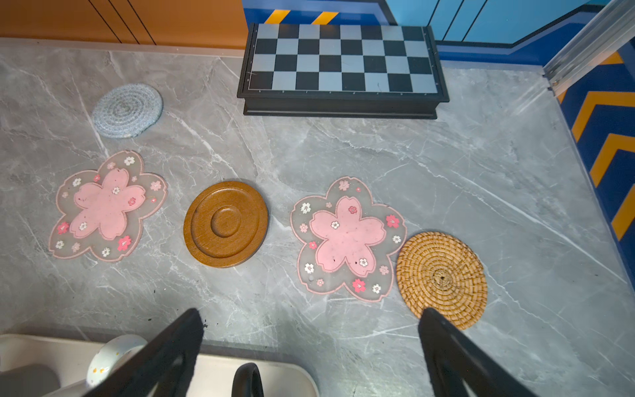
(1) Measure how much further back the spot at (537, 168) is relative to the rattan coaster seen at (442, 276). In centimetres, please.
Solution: 5.6 centimetres
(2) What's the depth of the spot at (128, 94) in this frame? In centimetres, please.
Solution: 37.7 centimetres
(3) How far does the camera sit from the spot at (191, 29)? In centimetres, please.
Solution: 42.7 centimetres
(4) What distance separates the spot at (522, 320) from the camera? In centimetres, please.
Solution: 26.0 centimetres
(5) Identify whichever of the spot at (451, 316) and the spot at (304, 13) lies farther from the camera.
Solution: the spot at (304, 13)
